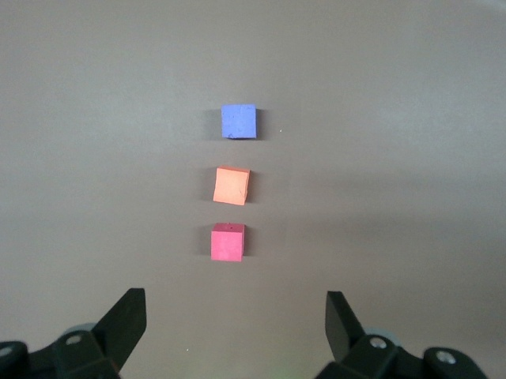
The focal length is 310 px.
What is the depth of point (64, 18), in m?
0.59
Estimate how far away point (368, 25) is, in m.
0.57
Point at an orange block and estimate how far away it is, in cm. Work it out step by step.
Location: (231, 189)
Edge pixels: (229, 203), (233, 167)
Apparent size = sqrt((233 - 229)**2 + (203 - 167)**2) = 36 px
Physical size ~ 6.9 cm
Distance from the camera = focal length * physical size / apparent size = 310 * 6.9 / 36 = 59.4 cm
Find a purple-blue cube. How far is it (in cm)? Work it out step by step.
Location: (238, 116)
Edge pixels: (238, 104), (239, 138)
Apparent size = sqrt((239 - 238)**2 + (138 - 104)**2) = 34 px
Physical size ~ 6.0 cm
Distance from the camera = focal length * physical size / apparent size = 310 * 6.0 / 34 = 54.7 cm
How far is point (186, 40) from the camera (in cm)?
58.9
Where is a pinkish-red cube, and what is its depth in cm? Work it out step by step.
Location: (227, 236)
Edge pixels: (228, 223), (228, 260)
Apparent size = 260 - 223 = 37 px
Physical size ~ 7.4 cm
Distance from the camera = focal length * physical size / apparent size = 310 * 7.4 / 37 = 62.0 cm
